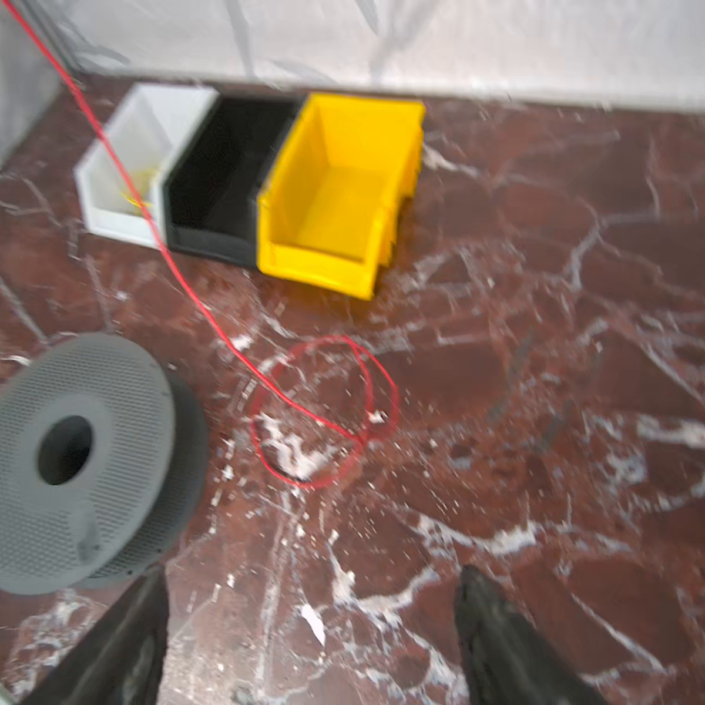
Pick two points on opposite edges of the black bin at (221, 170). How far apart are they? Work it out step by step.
True size ≈ 18.3 cm
Edges: (201, 255), (245, 95)
Size in the image = √((245 − 201)² + (255 − 95)²) = 166 px
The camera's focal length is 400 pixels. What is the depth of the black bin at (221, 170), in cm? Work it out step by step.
Distance from the camera = focal length × true size / size in the image = 400 × 18.3 / 166 = 44.1 cm
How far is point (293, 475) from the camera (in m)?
0.350
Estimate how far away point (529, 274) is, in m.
0.376
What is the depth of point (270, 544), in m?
0.331
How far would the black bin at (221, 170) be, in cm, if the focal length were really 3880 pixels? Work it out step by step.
Distance from the camera = focal length × true size / size in the image = 3880 × 18.3 / 166 = 427.7 cm
